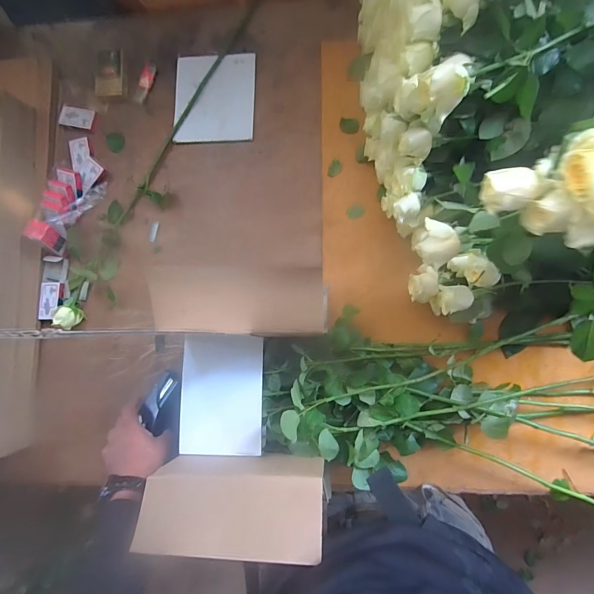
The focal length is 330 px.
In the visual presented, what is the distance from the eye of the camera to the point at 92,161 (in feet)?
2.129

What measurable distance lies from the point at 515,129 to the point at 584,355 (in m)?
0.342

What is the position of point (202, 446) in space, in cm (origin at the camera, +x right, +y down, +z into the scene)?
(-13.6, 21.5, 48.0)

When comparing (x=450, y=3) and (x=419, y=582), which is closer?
(x=419, y=582)

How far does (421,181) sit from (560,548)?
4.611 ft

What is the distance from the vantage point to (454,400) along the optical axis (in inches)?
20.11

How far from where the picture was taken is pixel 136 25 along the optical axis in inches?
27.78

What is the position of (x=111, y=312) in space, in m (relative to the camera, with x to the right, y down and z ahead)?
(-0.340, 0.030, 0.619)

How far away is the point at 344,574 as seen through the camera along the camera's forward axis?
0.304 metres

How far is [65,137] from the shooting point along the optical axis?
68.2 centimetres

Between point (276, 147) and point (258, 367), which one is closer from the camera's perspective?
point (258, 367)

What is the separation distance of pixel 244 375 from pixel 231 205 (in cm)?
31.2

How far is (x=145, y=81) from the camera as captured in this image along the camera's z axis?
668mm

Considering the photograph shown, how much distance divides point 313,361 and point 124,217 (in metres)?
0.453

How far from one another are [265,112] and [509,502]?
1441 mm

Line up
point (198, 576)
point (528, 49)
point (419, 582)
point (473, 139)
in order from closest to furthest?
point (419, 582)
point (528, 49)
point (473, 139)
point (198, 576)

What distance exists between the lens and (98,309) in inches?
24.85

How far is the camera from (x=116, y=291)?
62.1 cm

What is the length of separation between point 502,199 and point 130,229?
60.4cm

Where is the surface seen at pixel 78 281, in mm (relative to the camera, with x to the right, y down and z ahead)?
(-402, -29, 620)

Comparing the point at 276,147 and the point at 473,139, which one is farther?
the point at 276,147

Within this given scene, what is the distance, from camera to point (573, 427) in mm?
525

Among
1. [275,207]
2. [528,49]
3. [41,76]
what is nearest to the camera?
[528,49]
